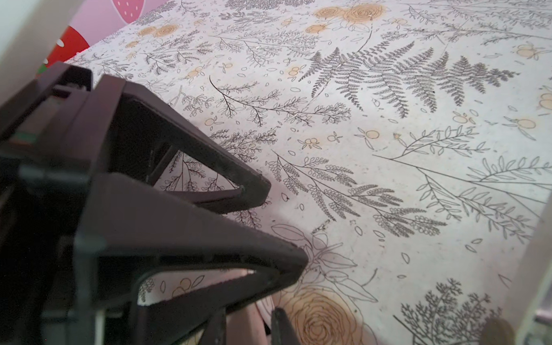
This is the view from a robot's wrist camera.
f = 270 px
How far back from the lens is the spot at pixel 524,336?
9.6 centimeters.
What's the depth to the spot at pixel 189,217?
6.9 centimeters.
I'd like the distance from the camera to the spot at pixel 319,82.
24.9 centimeters.
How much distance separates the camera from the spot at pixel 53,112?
7.1 centimeters.
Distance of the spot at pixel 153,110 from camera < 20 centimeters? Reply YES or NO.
YES.
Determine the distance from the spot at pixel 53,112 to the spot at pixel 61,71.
3.5 centimeters.
